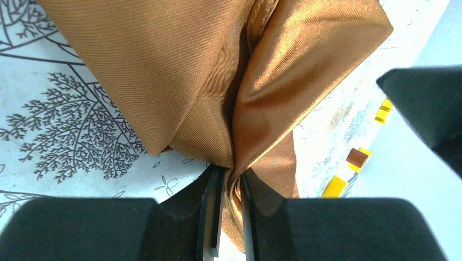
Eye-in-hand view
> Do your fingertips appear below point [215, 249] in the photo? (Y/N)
N
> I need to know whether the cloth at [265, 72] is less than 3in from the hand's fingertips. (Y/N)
Y
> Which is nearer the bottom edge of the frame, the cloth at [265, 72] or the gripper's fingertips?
the gripper's fingertips
